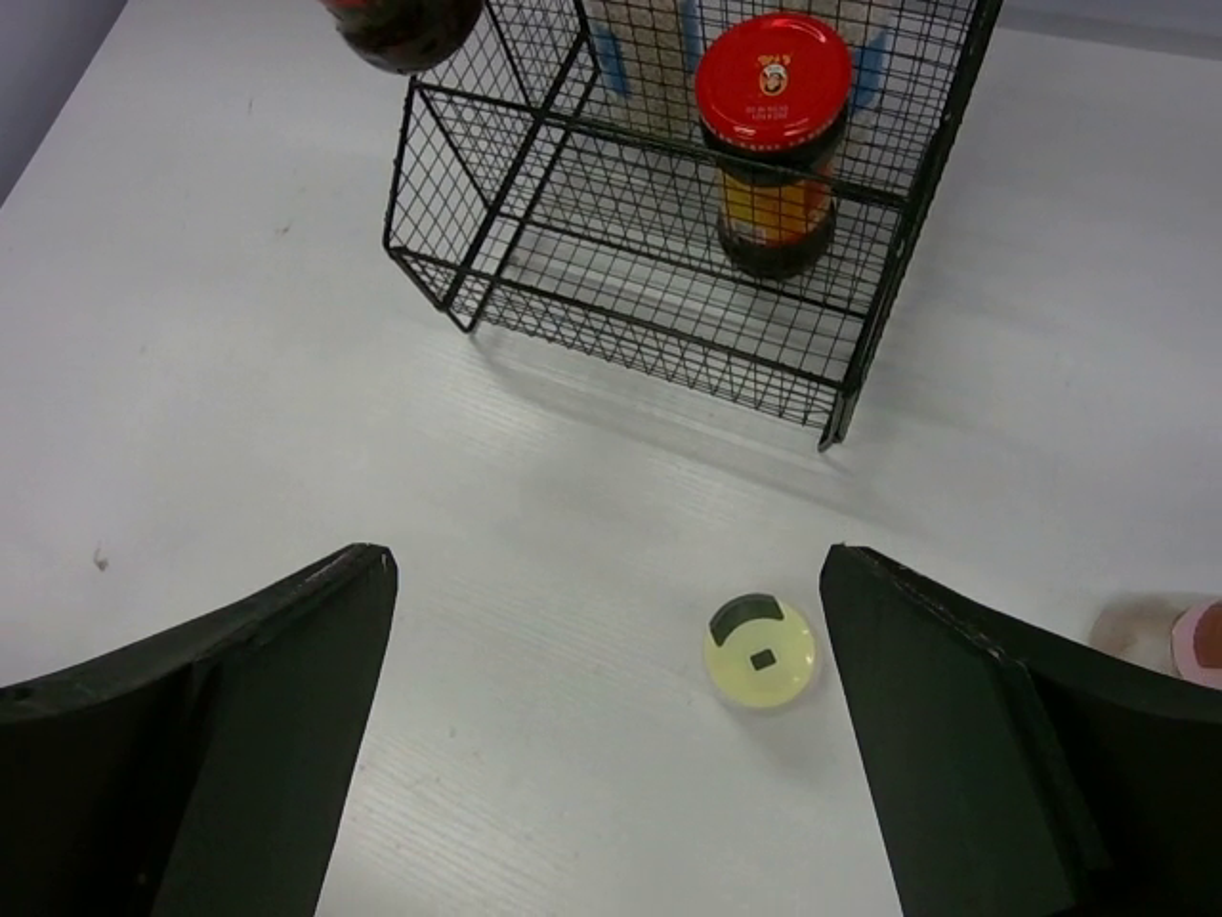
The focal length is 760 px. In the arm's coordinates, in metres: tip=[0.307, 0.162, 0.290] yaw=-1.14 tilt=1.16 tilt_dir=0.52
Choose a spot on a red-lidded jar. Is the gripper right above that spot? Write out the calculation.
Red-lidded jar: pixel (774, 81)
Where the gripper would land: (698, 630)
Error right in the picture ≈ 0.046 m
Error up in the picture ≈ 0.220 m
Picture right, in the arm's axes = (cos(yaw), sin(yaw)) = (cos(-1.14), sin(-1.14)) = (0.418, -0.909)
Picture up, in the arm's axes = (-sin(yaw), cos(yaw)) = (0.909, 0.418)
Move = error right × picture right + error up × picture up = 0.046 × (0.418, -0.909) + 0.220 × (0.909, 0.418) = (0.219, 0.050) m
Goal = tip + move = (0.307, 0.162) + (0.219, 0.050) = (0.526, 0.212) m
Distance to move = √(0.219² + 0.050²) = 0.225 m
Lined up (within 0.02 m)? 0.225 ≥ 0.02, so no
